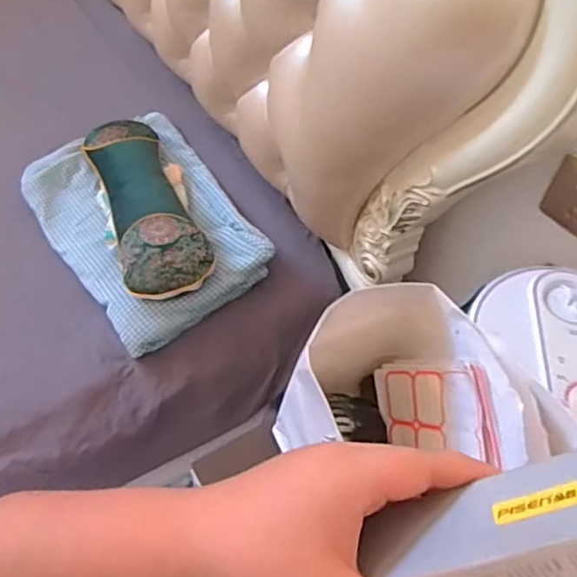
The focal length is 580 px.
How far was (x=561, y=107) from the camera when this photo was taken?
548 mm

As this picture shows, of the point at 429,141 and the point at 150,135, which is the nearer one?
the point at 429,141

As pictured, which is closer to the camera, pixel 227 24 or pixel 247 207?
pixel 227 24

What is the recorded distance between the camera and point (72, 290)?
95.3 centimetres

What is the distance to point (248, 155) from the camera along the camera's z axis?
102.2 centimetres

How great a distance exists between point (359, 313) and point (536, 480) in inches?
11.80

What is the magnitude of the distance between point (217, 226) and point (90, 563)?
77.4 centimetres

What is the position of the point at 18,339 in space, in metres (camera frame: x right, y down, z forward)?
(-0.453, 0.087, 0.927)

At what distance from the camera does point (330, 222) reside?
93.9cm

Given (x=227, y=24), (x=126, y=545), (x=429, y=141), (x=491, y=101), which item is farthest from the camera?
(x=227, y=24)

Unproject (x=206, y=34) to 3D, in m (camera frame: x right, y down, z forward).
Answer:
(-0.144, -0.441, 0.992)

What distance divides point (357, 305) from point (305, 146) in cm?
38.0

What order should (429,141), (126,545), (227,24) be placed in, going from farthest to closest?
(227,24)
(429,141)
(126,545)

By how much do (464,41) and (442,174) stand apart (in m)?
0.15

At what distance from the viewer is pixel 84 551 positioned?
0.24 m

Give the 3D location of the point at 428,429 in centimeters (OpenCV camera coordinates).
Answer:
(12.3, 12.7, 55.7)

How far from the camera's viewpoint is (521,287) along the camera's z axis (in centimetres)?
65.1

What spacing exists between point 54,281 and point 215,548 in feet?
2.72

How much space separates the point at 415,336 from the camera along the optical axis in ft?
1.92

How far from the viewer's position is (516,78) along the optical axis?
0.59 meters

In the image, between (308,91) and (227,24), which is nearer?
(308,91)

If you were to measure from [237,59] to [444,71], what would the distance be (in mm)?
406

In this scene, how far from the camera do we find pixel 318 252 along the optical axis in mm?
1036
